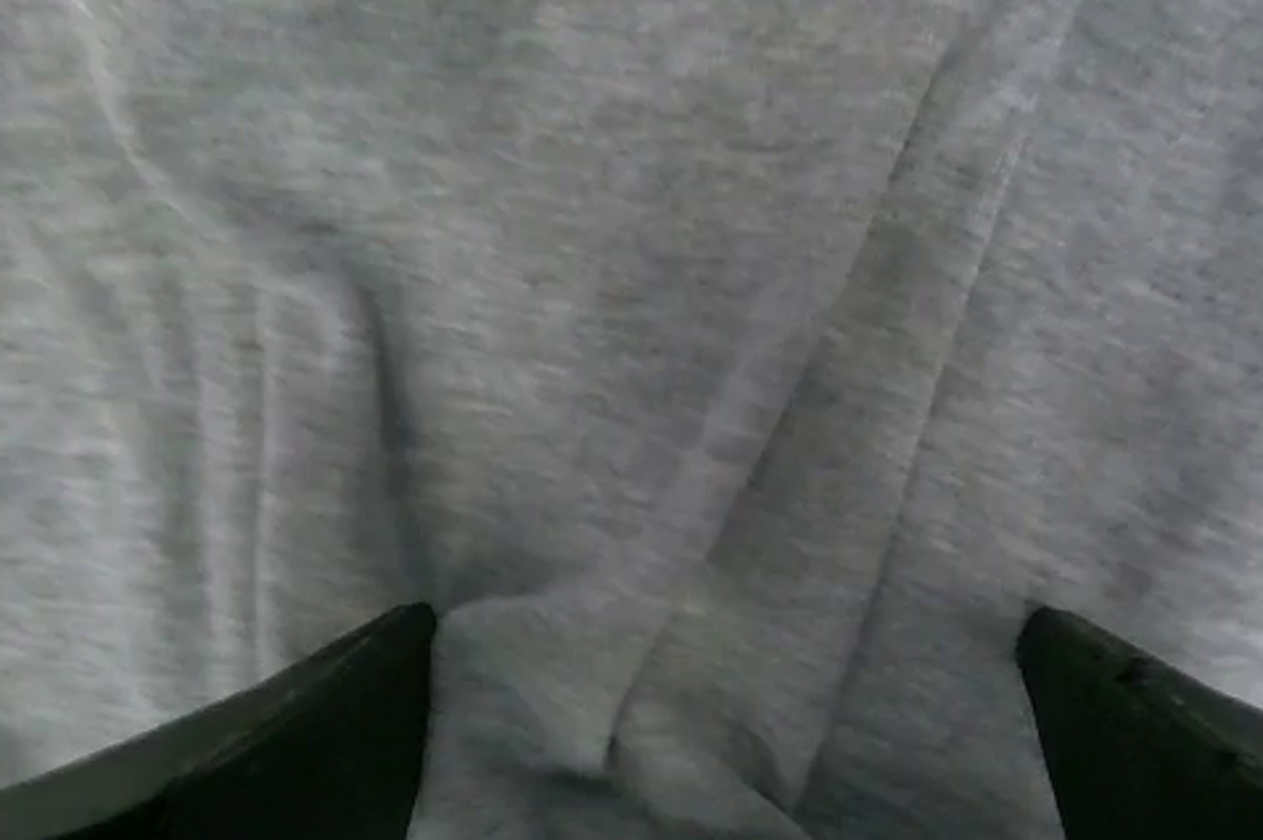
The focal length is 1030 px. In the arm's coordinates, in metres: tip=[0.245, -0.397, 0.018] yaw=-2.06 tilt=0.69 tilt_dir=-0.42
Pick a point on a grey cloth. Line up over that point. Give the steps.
Grey cloth: at (730, 281)
Where the gripper would land: (741, 640)
Gap right in the image ≈ -0.002 m
Gap up in the image ≈ 0.051 m
Image right, in the arm's axes = (cos(yaw), sin(yaw)) = (cos(-2.06), sin(-2.06)) = (-0.470, -0.883)
Image up, in the arm's axes = (-sin(yaw), cos(yaw)) = (0.883, -0.470)
Move = gap right × image right + gap up × image up = -0.002 × (-0.470, -0.883) + 0.051 × (0.883, -0.470) = (0.046, -0.022) m
Target = tip + move = (0.245, -0.397) + (0.046, -0.022) = (0.291, -0.419) m
Length of the move = √(0.046² + (-0.022)²) = 0.051 m
Lined up before the move (within 0.02 m)? 0.051 ≥ 0.02, so no
